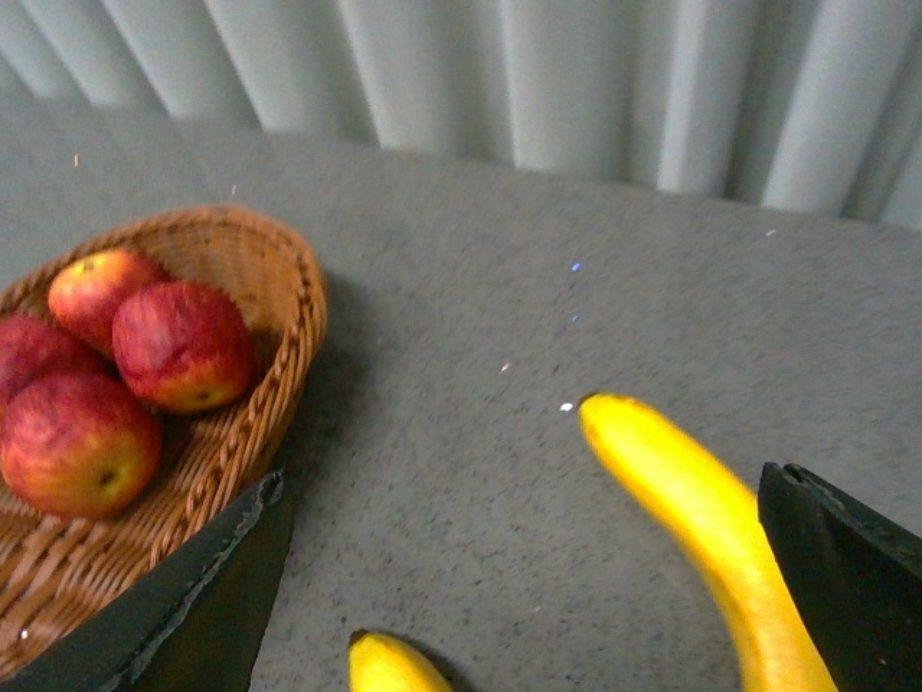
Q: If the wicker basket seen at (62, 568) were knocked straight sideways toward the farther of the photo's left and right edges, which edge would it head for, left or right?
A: right
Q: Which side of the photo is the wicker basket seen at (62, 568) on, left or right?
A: left
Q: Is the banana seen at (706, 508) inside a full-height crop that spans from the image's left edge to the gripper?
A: no
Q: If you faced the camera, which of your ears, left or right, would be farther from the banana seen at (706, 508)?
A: right
